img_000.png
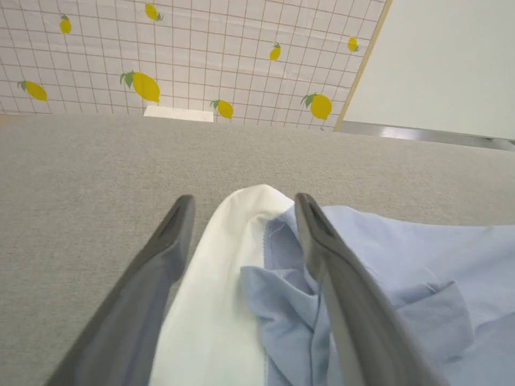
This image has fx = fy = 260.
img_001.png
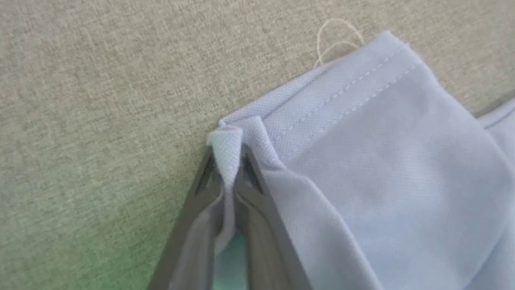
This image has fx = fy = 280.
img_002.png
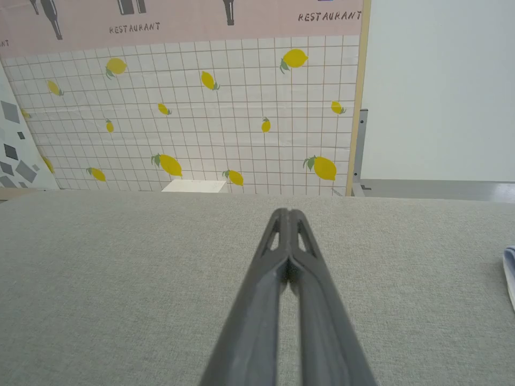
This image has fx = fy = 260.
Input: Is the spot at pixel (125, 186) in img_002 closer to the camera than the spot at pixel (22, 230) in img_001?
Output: No.
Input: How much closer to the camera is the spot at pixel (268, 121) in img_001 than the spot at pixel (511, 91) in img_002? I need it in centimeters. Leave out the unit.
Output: 70.3
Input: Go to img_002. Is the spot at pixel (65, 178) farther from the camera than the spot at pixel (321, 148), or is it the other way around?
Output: spot at pixel (65, 178)
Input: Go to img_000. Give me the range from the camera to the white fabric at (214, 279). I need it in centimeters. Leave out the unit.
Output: 19.5
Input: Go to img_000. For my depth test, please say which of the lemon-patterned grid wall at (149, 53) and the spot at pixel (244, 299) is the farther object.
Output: lemon-patterned grid wall at (149, 53)
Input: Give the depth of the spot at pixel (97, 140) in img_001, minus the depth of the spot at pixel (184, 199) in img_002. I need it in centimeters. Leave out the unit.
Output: -37.4
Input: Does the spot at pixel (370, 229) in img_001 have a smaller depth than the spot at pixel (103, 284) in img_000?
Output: Yes.
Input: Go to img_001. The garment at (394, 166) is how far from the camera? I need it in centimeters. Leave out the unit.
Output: 12.0
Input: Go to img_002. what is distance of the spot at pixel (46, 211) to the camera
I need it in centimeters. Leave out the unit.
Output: 47.6
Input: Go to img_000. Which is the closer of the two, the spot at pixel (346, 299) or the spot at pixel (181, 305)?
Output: spot at pixel (346, 299)
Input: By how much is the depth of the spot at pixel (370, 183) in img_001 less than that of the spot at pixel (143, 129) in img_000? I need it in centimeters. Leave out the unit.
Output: 22.1
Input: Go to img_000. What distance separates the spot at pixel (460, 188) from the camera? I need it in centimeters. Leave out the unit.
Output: 35.9
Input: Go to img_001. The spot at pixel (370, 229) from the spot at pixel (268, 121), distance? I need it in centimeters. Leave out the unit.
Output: 5.8
